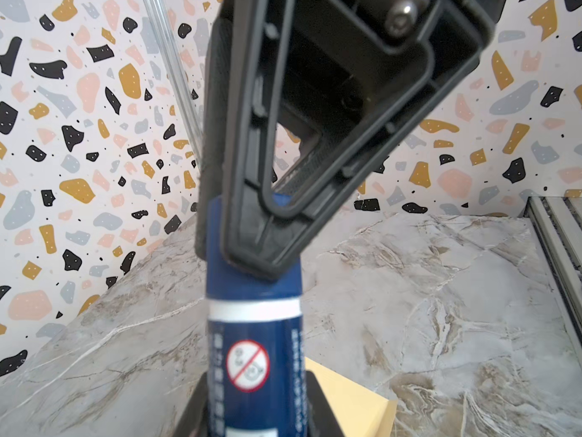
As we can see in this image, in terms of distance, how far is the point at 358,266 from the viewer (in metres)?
0.49

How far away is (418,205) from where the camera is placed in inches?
25.91

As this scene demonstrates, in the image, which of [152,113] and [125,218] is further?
[152,113]

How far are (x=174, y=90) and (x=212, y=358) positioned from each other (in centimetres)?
77.2

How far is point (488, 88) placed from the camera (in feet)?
1.71

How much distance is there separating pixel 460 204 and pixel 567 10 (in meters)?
0.30

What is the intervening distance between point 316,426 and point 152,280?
561mm

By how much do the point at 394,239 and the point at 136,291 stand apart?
0.49 meters

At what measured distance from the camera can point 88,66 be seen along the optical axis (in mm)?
517

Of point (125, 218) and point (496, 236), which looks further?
point (125, 218)

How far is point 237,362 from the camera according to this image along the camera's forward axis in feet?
0.20

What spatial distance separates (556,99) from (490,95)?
86 millimetres

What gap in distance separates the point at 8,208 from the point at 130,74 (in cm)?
34.9

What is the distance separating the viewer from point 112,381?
14.36 inches

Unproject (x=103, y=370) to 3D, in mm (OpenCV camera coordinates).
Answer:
(-277, 208, 382)

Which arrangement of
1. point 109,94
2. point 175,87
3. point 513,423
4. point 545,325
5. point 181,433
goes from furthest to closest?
point 175,87 → point 109,94 → point 545,325 → point 513,423 → point 181,433

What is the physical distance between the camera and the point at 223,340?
0.06 m

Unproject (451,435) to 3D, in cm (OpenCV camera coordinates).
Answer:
(14.9, 19.0, 27.6)

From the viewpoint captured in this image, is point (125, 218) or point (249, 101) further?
point (125, 218)

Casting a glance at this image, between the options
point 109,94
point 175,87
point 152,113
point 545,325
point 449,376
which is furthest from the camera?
point 175,87

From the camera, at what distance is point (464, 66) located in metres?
0.08

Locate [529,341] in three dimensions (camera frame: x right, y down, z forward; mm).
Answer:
(266, 130, 345)

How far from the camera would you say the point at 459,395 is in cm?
30.5
